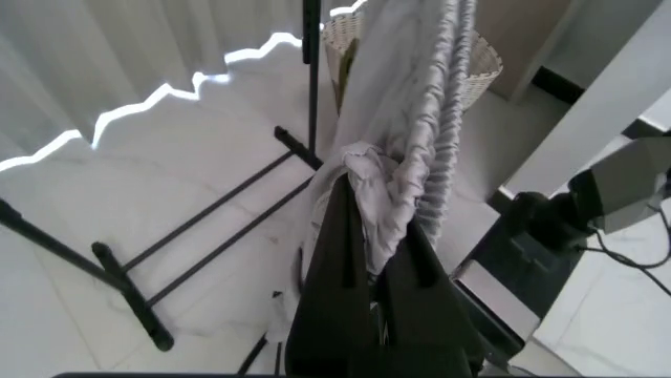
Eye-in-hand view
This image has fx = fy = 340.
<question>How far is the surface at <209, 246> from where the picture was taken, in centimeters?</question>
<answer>108.8 centimeters</answer>
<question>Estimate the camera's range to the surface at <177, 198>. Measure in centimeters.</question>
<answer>118.1 centimeters</answer>
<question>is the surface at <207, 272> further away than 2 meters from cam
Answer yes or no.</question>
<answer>no</answer>
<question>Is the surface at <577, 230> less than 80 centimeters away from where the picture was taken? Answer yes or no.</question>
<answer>yes</answer>
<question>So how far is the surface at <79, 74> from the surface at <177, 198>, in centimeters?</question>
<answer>55.2 centimeters</answer>
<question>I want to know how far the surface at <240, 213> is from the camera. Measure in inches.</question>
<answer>45.5 inches</answer>
